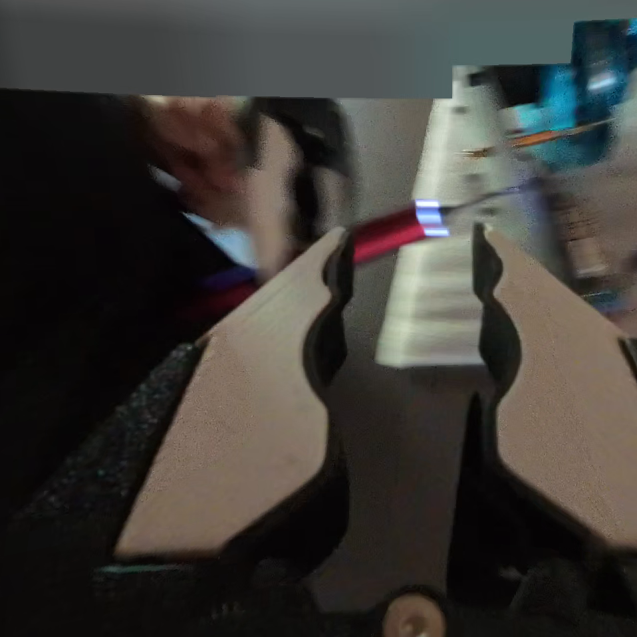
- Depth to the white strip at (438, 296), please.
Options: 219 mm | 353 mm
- 353 mm
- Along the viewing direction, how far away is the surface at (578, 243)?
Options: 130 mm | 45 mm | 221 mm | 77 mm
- 221 mm
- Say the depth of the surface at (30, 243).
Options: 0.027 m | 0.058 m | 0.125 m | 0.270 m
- 0.270 m
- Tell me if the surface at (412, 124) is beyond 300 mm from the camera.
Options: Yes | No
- Yes
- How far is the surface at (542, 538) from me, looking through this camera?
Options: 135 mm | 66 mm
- 66 mm
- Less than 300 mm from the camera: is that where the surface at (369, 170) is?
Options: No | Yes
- No
